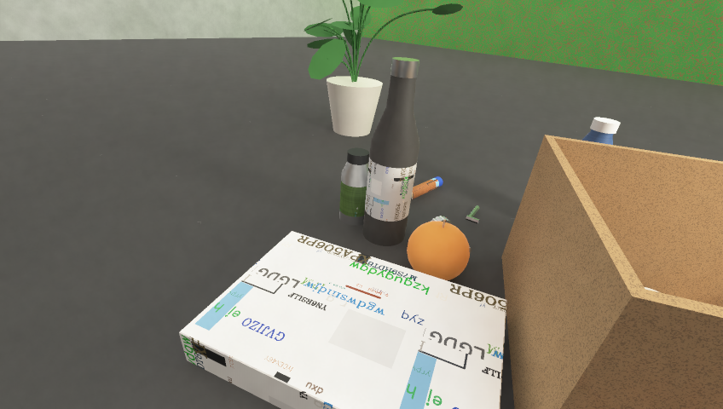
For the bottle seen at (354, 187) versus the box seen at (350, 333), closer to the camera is the box.
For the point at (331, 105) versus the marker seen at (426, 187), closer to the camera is the marker seen at (426, 187).
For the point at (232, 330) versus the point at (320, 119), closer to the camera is the point at (232, 330).
